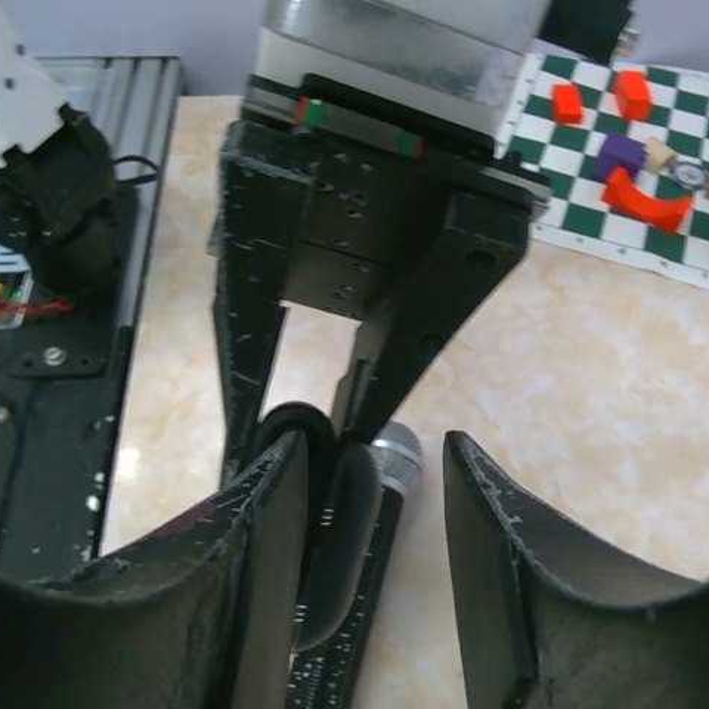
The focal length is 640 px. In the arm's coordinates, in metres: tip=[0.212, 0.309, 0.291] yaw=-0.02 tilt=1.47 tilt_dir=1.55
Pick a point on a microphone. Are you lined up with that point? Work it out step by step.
Microphone: pixel (330, 663)
Going straight down, the gripper lands at: (369, 499)
Gap right in the picture: about -0.012 m
Gap up in the picture: about -0.007 m
Picture right, in the arm's axes = (cos(yaw), sin(yaw)) = (cos(-0.02), sin(-0.02)) = (1.000, -0.020)
Picture up, in the arm's axes = (-sin(yaw), cos(yaw)) = (0.020, 1.000)
Move = gap right * picture right + gap up * picture up = -0.012 * (1.000, -0.020) + (-0.007) * (0.020, 1.000) = (-0.012, -0.007) m
Goal = tip + move = (0.212, 0.309) + (-0.012, -0.007) = (0.200, 0.302) m
Distance to move = sqrt((-0.012)^2 + (-0.007)^2) = 0.014 m
Lined up (within 0.02 m)? 0.014 < 0.02, so yes
